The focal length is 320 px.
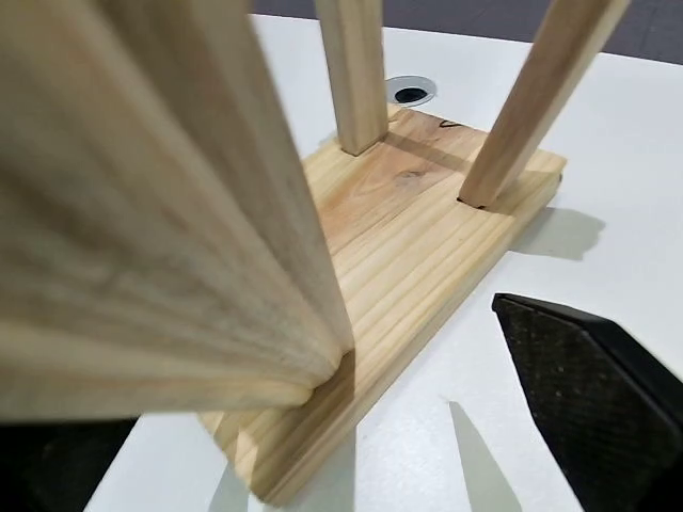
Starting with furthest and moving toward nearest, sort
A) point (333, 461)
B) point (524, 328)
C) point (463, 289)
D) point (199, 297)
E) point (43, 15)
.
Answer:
point (463, 289) > point (333, 461) > point (524, 328) > point (199, 297) > point (43, 15)

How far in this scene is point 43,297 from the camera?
0.04 meters

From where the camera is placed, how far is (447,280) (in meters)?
0.16

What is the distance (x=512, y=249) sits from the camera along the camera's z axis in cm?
18.6

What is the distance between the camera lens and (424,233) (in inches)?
7.12

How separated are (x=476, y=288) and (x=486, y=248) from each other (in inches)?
0.86

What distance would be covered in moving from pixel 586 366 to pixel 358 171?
0.19 meters

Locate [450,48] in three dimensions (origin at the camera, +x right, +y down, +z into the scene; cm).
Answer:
(12.3, -25.3, 36.1)

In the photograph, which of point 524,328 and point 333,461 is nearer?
point 524,328

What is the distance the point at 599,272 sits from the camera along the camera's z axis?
0.17 meters

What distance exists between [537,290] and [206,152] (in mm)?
173

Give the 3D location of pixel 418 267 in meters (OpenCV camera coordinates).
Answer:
(0.041, -0.005, 0.168)

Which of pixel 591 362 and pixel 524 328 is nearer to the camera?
pixel 591 362

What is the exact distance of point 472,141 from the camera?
0.22 m

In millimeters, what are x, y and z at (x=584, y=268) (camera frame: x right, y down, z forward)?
(130, -4, 173)

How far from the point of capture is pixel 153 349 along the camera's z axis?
5.9 cm

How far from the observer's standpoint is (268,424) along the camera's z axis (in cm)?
13.3

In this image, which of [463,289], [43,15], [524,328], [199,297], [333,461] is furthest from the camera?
[463,289]

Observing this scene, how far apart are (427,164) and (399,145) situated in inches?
1.19

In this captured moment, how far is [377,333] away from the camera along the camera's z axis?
14.9 cm

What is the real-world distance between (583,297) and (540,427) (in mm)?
117

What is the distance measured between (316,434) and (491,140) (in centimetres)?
16.0
